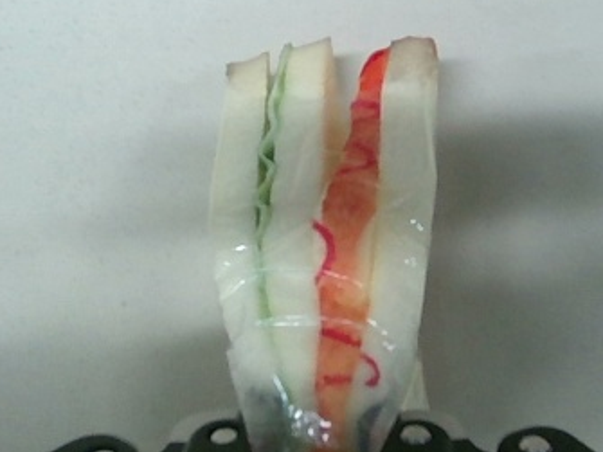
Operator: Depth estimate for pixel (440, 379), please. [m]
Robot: 0.229 m
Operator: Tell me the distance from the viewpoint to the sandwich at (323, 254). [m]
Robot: 0.135 m
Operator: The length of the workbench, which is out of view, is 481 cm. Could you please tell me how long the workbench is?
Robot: 481 cm.
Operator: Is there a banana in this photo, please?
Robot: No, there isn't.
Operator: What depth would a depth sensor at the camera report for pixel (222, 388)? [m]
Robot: 0.232 m
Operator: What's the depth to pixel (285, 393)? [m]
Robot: 0.125 m
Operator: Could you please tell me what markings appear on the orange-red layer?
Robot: It has curved, squiggly red lines on it.
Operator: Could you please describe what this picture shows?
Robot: A sandwich in clear wrapping, with green and orange-red fillings between pale slices, is seen against a plain light surface, with black gripper parts at the bottom edge.
